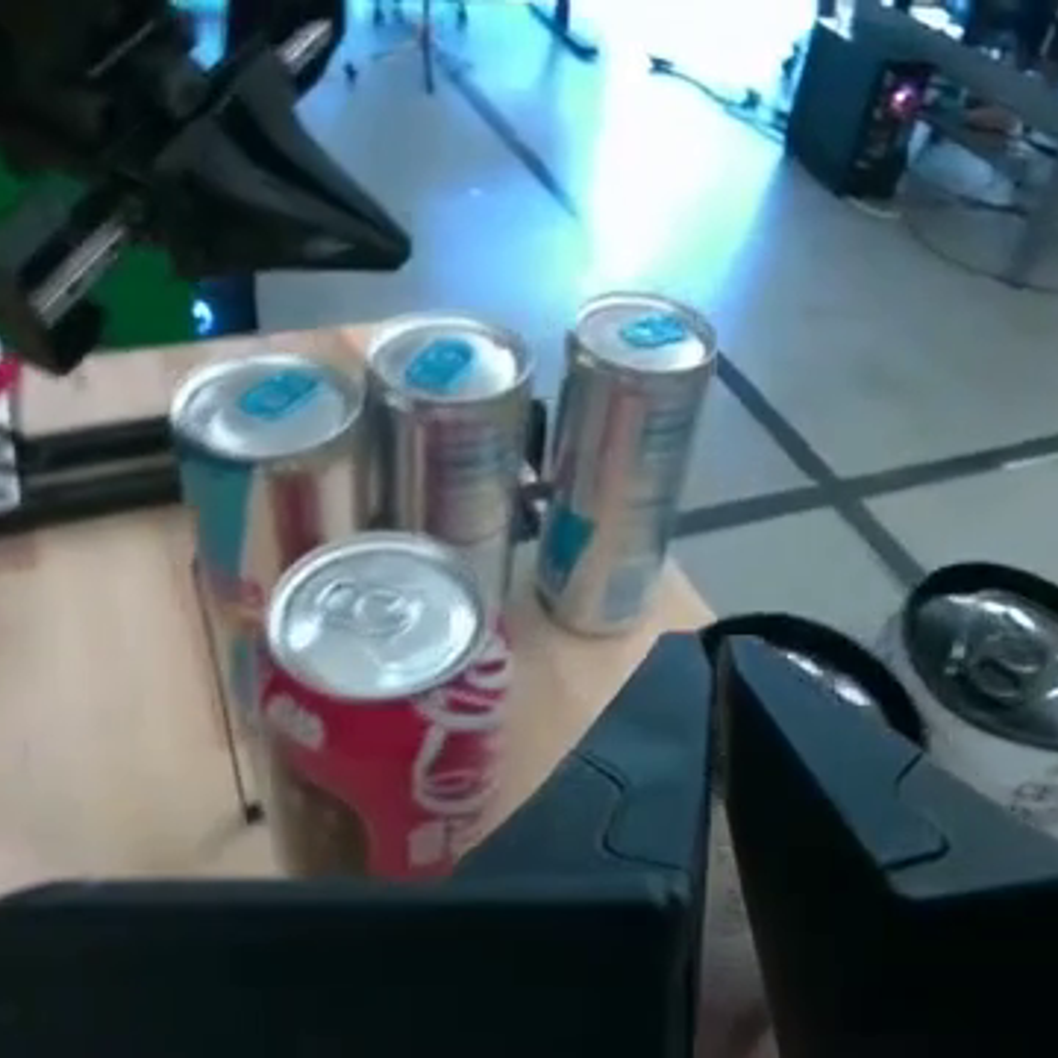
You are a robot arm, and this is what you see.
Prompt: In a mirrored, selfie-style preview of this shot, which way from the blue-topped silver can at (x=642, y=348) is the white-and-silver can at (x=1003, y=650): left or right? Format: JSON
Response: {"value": "left"}

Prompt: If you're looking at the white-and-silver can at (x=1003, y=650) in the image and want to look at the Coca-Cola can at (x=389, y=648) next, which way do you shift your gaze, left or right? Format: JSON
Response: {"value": "left"}

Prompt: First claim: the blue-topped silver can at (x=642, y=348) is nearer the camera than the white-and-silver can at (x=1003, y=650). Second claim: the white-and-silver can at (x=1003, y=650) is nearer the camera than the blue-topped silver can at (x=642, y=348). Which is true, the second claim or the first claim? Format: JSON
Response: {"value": "the second claim"}

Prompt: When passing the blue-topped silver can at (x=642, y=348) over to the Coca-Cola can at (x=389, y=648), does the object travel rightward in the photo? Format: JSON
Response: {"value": "no"}

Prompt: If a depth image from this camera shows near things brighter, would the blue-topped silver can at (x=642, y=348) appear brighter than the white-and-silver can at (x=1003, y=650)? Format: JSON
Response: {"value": "no"}

